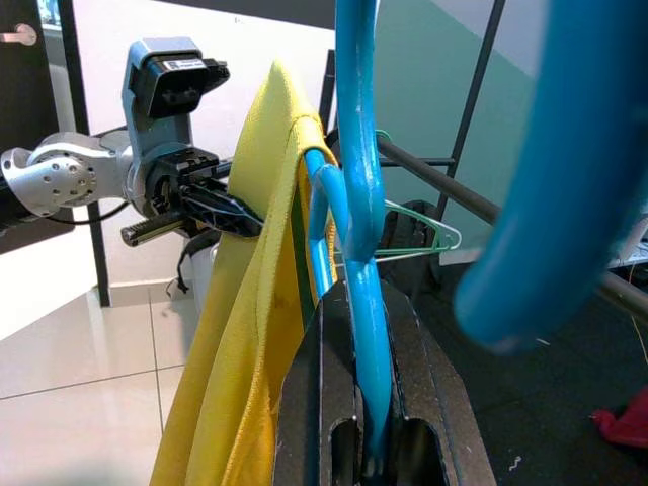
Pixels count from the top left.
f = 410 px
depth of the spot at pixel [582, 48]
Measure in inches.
3.0 in
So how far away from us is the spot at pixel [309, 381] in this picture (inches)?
2.8 in
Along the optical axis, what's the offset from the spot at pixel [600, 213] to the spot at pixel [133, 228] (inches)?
8.1 in
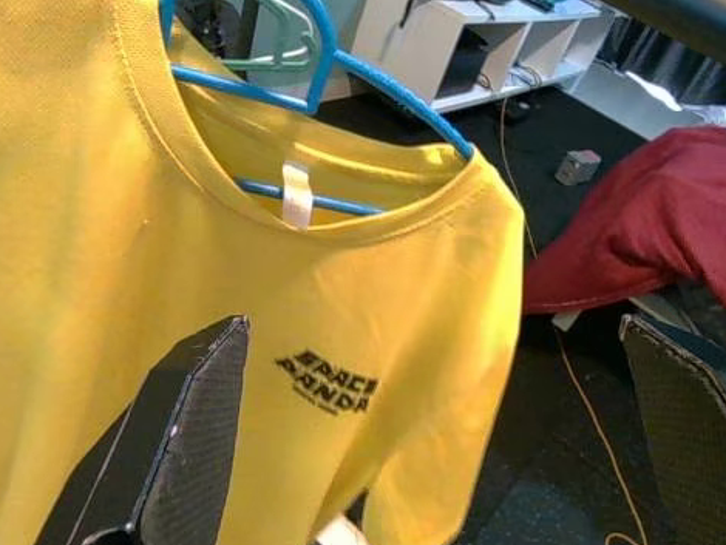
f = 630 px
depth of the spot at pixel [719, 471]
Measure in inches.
3.1 in
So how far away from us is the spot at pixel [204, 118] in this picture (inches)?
12.2 in
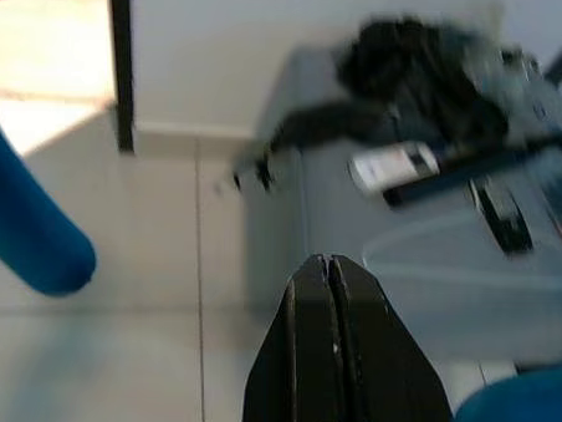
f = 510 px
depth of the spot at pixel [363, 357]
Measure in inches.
2.9 in
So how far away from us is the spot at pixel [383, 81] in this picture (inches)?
28.2 in
